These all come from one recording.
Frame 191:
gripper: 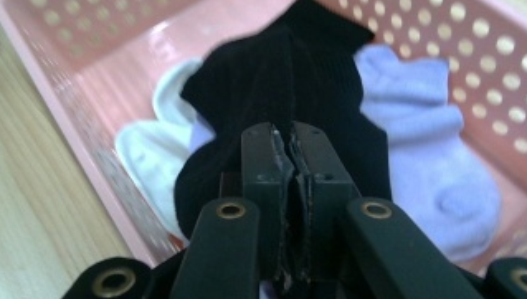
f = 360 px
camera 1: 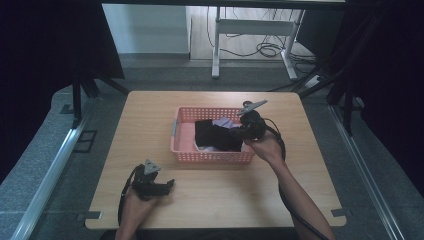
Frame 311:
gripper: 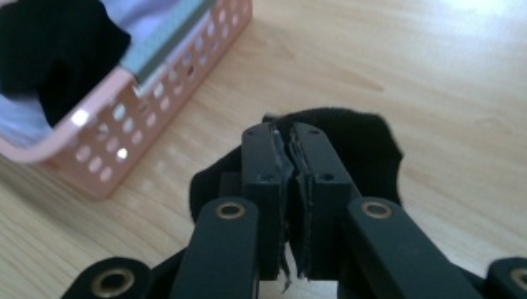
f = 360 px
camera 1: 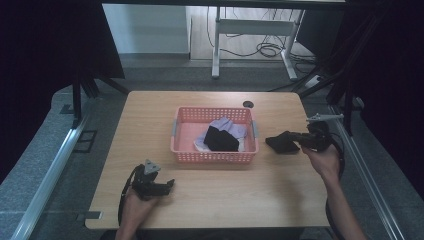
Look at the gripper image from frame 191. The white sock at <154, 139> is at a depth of 0.222 m.
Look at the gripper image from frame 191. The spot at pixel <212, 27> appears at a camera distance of 0.282 m.
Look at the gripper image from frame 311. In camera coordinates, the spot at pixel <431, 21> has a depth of 0.286 m.
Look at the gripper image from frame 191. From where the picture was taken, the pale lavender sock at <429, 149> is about 0.225 m away.
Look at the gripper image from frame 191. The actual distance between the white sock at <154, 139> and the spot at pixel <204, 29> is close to 0.110 m.
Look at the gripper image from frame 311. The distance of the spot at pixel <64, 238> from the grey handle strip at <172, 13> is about 0.158 m.
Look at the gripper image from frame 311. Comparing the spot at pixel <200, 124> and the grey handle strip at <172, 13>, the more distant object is the spot at pixel <200, 124>.
